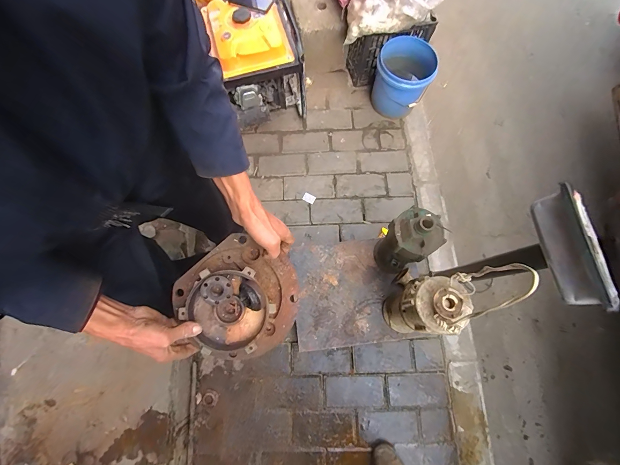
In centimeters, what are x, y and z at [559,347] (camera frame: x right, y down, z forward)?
(123.2, 56.8, 147.2)

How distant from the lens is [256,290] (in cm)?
51.8

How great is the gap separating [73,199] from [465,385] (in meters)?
1.44

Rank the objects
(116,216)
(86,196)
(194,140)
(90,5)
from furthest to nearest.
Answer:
1. (116,216)
2. (194,140)
3. (86,196)
4. (90,5)

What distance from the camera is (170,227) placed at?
4.160 ft

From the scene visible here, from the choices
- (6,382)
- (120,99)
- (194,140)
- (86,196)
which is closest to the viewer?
(120,99)

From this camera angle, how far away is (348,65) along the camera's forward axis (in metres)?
1.71

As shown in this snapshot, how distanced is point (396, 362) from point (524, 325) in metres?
0.73

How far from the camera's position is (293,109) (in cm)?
161.7

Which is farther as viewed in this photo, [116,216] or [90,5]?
[116,216]

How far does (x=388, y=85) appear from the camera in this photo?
1.41 meters

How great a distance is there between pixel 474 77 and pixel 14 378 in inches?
109.78

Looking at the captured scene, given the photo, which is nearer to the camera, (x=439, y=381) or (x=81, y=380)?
(x=81, y=380)

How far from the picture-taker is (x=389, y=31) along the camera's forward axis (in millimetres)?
1368

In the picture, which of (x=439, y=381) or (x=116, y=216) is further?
(x=439, y=381)

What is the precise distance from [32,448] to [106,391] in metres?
0.27

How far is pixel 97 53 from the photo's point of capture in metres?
0.19

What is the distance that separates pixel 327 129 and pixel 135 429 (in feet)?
4.99

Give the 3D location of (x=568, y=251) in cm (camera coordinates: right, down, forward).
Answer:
(48.1, 3.5, 55.5)

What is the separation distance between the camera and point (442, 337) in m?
1.27

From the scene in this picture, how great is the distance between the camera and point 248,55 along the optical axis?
3.876 feet

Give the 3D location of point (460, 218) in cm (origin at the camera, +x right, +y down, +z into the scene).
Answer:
(85.9, -7.8, 170.4)

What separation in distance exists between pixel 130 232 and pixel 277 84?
3.323 feet
